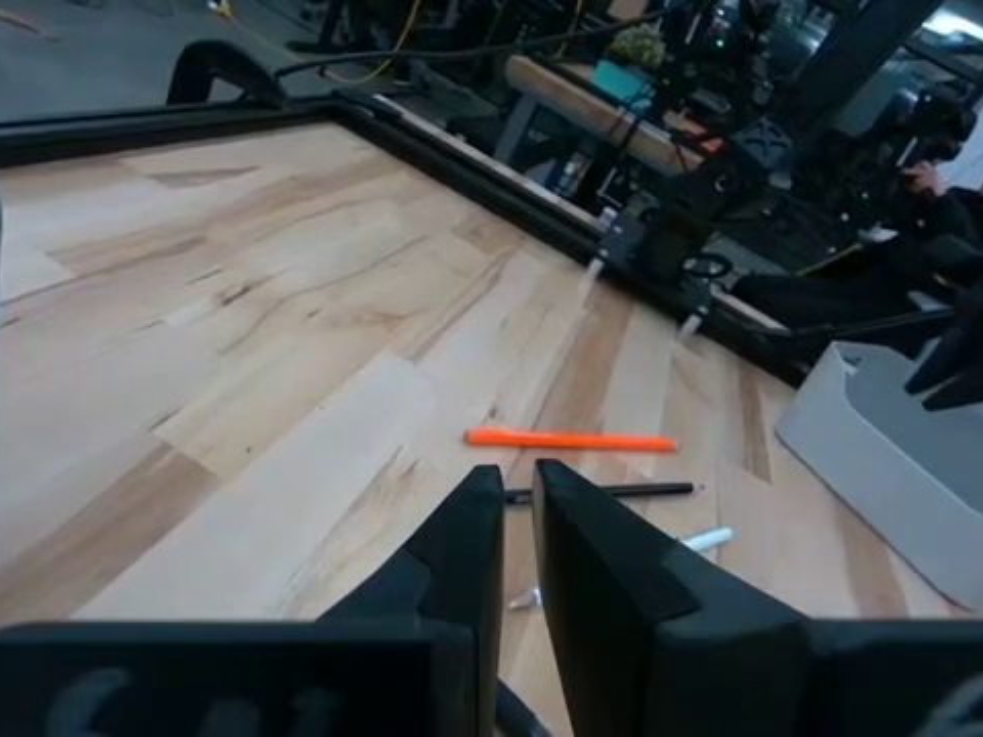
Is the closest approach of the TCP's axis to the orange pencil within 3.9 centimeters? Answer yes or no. no
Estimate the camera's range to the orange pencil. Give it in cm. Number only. 35.2
